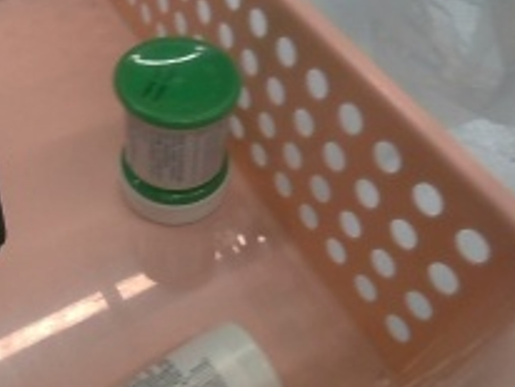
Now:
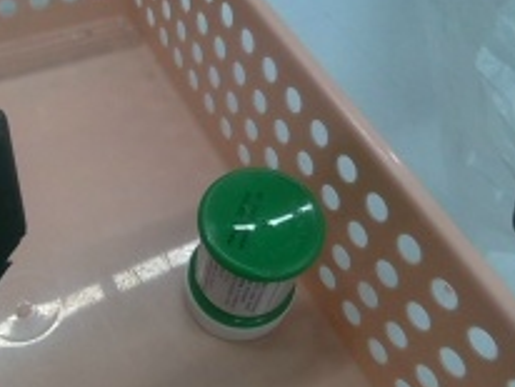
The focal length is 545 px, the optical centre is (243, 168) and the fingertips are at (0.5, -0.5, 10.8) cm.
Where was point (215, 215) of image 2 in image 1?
[128, 69]
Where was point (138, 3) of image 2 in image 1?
out of view
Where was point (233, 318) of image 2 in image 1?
[166, 194]
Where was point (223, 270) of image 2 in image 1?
[140, 124]
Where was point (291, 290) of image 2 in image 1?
[223, 164]
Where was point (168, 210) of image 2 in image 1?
[110, 114]
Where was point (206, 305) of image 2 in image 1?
[138, 185]
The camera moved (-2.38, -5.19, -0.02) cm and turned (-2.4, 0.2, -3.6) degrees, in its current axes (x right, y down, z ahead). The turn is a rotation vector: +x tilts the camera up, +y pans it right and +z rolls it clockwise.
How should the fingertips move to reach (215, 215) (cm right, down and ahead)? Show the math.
Same point in image 1: (128, 69)
Lens distortion: small
Corrected for the turn = (128, 69) rotated by (2.4, -0.2, 3.6) degrees = (132, 38)
Shift in y = 38 - 215 = -177 px
Pixels from centre = 38 - 168 = -130 px
Depth = (focal length × move down - pixels from centre × move ahead) / shift = (545 × (-5.19) - (-130) × (-0.02)) / (-177) = (-2828.55 - 2.6) / (-177) = -2831.15 / (-177) = 16.0 cm
Right of the camera = (x - centre x) × depth / focal length = (215 - 243) × 16.0 / 545 = -0.8 cm
Down from the camera = (y - centre y) × depth / focal length = (215 - 168) × 16.0 / 545 = 1.4 cm
From the fingertips = (right, down, depth) - fingertips = (-0.8, 1.4, 16.0) - (0.5, -0.5, 10.8) = (-1.3, 1.9, 5.2) cm
Between the fingers? no
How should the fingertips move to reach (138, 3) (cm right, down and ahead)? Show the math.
Same point in image 1: out of view, so can't triangulate
Depth ≈ 26.6 cm
Right of the camera = (x - centre x) × depth / focal length = (138 - 243) × 26.6 / 545 = -5.1 cm
Down from the camera = (y - centre y) × depth / focal length = (3 - 168) × 26.6 / 545 = -8.1 cm
From the fingertips = (right, down, depth) - fingertips = (-5.1, -8.1, 26.6) - (0.5, -0.5, 10.8) = (-5.6, -7.6, 15.8) cm
Between the fingers? no
